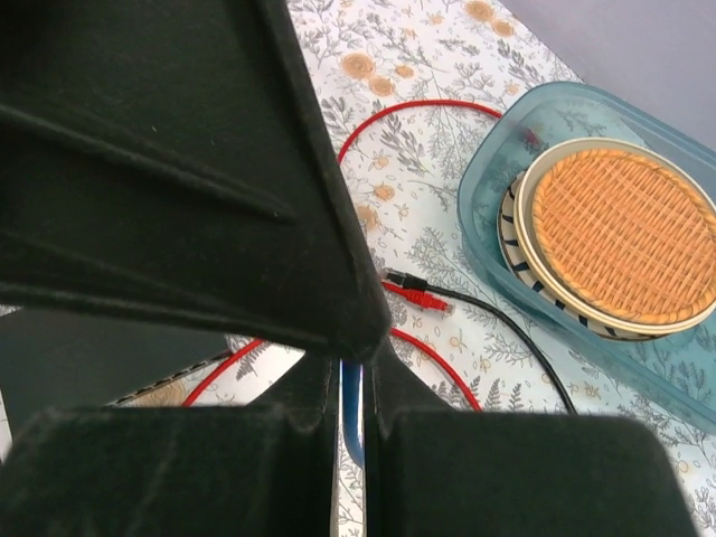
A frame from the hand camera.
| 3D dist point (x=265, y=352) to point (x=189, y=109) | 32.5 cm |
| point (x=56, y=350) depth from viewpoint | 33.1 cm |
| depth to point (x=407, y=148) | 47.4 cm |
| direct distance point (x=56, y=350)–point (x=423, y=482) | 38.3 cm |
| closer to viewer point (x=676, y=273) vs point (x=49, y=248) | point (x=49, y=248) |
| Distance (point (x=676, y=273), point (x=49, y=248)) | 45.4 cm |
